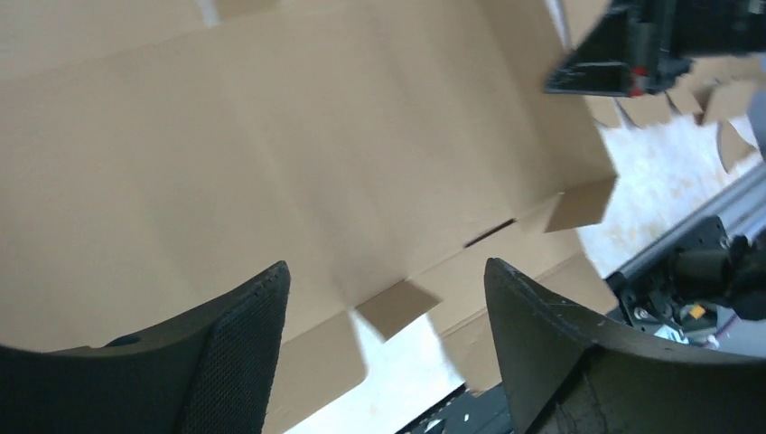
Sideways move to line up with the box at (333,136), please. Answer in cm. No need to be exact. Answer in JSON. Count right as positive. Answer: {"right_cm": -5}
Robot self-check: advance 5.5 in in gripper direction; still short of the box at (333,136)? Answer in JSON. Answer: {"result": true}
